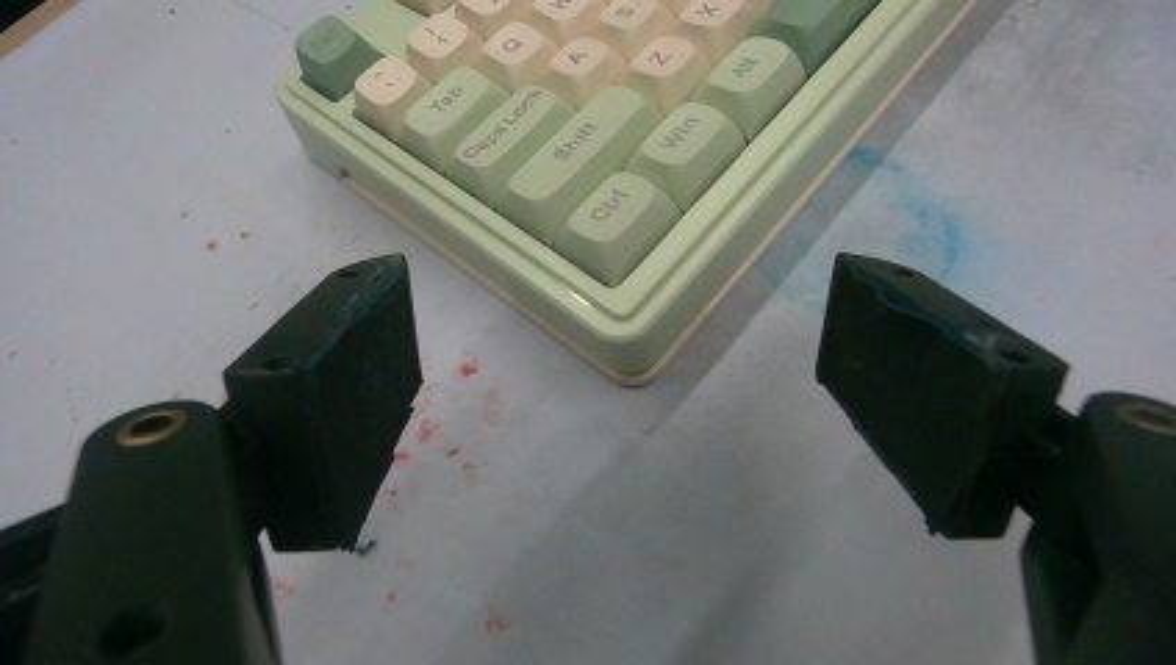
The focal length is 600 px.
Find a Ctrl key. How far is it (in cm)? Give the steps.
Position in the image: (622, 220)
Edges: (580, 266), (654, 186)
Size in the image = sqrt((654 - 580)^2 + (266 - 186)^2) = 109 px
True size ≈ 2.2 cm
Distance = focal length * true size / size in the image = 600 * 2.2 / 109 = 12.1 cm
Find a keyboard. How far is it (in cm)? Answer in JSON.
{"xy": [597, 142], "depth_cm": 13.3}
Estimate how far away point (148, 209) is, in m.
0.212
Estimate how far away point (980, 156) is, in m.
0.142
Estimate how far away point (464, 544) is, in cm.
12.8
